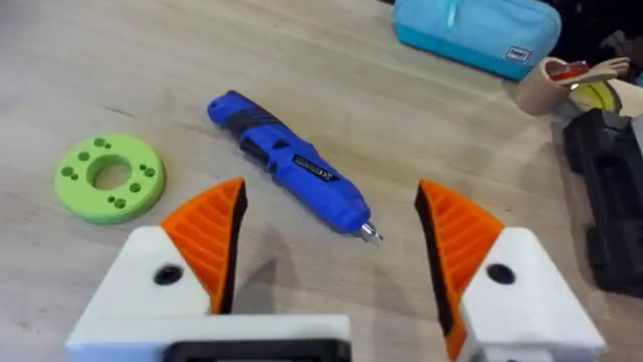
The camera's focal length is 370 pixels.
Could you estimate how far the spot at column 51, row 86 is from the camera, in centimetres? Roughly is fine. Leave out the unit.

23

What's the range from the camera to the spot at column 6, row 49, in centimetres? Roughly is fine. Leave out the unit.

23

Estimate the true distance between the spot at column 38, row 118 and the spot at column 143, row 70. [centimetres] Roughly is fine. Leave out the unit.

7

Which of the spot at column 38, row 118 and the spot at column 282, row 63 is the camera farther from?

spot at column 282, row 63

